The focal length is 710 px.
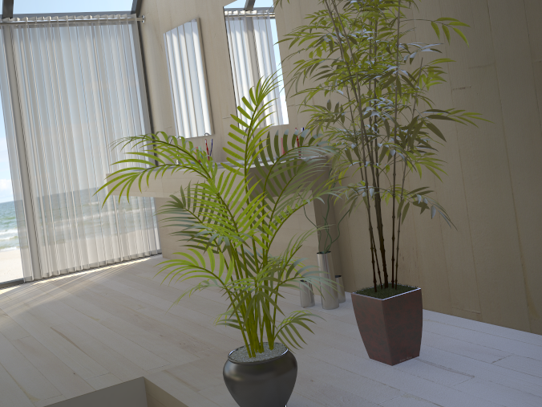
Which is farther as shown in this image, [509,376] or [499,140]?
[499,140]

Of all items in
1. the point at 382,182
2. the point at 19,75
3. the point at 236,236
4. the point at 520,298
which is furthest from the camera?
the point at 19,75

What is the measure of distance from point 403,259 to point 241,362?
142cm

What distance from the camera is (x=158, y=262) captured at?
593cm

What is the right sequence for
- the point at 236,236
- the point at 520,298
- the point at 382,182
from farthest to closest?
the point at 382,182, the point at 520,298, the point at 236,236

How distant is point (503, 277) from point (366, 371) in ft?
2.45

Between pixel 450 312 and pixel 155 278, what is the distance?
8.18 feet

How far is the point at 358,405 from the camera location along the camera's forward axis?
2.50m

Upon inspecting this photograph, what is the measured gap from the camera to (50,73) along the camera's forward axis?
18.5 feet

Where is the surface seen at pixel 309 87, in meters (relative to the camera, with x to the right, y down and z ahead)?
(0.22, -0.67, 4.06)

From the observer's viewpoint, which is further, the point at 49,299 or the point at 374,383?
the point at 49,299

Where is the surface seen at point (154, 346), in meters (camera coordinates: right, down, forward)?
(-0.56, 0.68, 3.52)

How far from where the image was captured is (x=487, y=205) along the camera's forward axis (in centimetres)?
307

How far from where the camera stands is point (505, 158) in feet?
9.63

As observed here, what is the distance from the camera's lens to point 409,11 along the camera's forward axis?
3.25 m

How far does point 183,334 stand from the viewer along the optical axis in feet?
12.0

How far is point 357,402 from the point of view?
2522mm

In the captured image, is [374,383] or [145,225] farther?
[145,225]

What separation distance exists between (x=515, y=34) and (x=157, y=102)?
3.82m

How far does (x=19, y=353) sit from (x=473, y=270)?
2276mm

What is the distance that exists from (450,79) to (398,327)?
1107 mm

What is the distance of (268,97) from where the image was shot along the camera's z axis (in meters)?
4.47

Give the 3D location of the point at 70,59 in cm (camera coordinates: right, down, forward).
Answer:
(-164, -118, 572)
